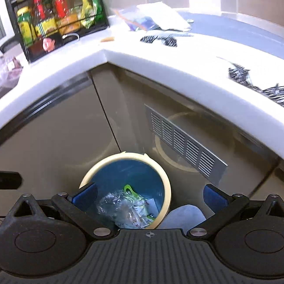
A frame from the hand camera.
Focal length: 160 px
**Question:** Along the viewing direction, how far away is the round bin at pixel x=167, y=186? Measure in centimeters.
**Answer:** About 44.0 cm.

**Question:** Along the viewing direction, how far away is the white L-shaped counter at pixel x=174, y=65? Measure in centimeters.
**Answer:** About 19.6 cm.

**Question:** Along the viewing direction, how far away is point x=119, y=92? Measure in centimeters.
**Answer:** About 44.6 cm.

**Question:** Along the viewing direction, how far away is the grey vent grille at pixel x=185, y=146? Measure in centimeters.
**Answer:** About 32.9 cm.

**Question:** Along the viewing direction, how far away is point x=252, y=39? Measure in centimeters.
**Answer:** About 27.7 cm.

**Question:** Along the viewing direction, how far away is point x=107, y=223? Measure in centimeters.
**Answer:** About 59.7 cm.

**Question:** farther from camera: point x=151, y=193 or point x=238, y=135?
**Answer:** Point x=151, y=193.

